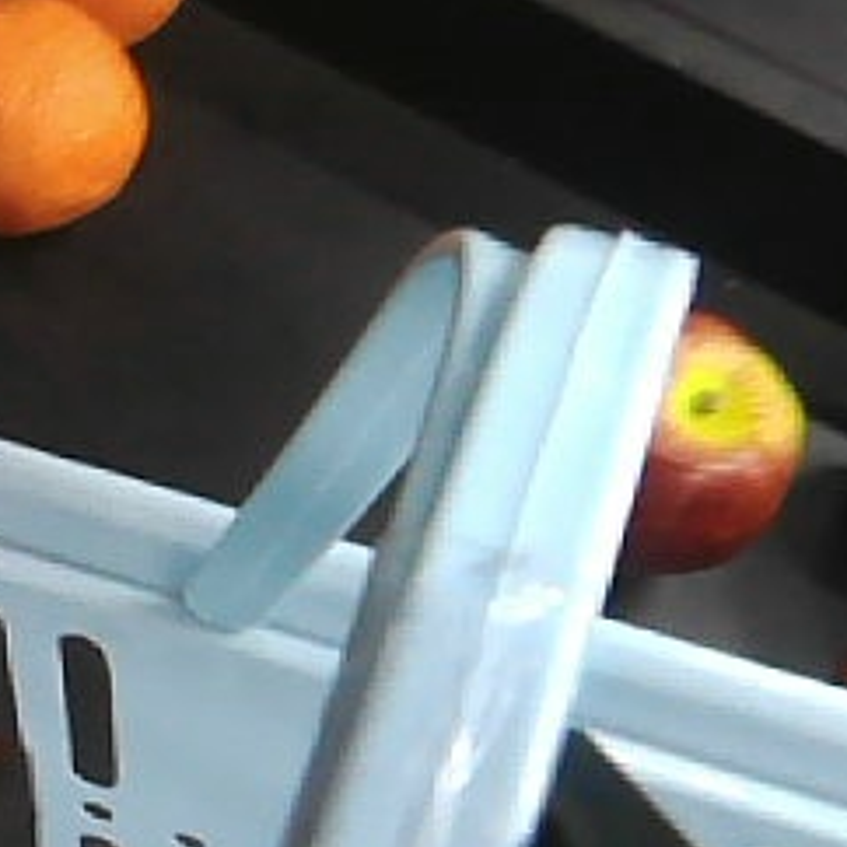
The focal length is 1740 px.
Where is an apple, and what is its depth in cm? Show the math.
Position in the image: (726, 442)
Endpoints: (691, 569), (756, 344)
Size in the image = sqrt((756 - 691)^2 + (569 - 344)^2) = 234 px
Physical size: about 6.6 cm
Depth = focal length * physical size / size in the image = 1740 * 6.6 / 234 = 49.1 cm
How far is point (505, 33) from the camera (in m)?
0.58
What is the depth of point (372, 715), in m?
0.11
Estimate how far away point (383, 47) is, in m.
0.61
